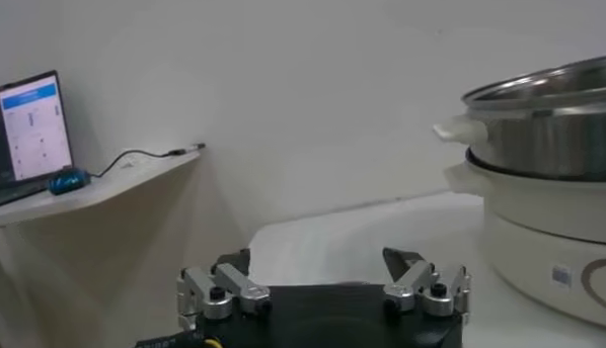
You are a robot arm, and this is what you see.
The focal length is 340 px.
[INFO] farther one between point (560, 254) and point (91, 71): point (91, 71)
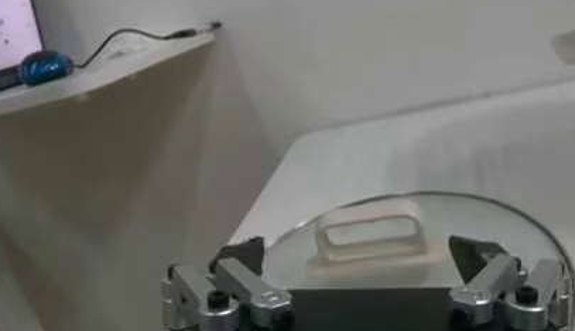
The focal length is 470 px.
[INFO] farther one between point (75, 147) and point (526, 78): point (75, 147)
